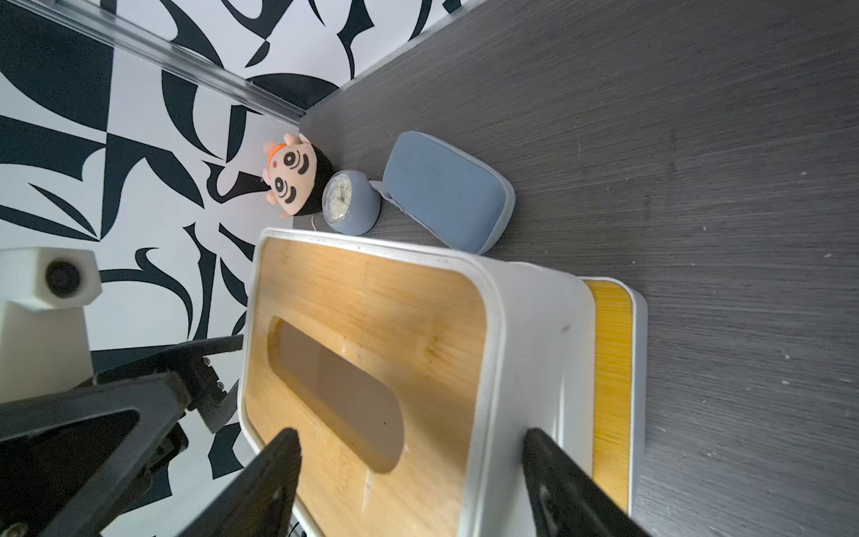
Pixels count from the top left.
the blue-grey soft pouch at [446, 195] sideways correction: 1.2 in to the right.
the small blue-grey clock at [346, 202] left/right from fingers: 3.9 in to the left.
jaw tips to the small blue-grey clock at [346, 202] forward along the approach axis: 13.9 in.
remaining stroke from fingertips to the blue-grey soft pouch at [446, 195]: 9.9 in.
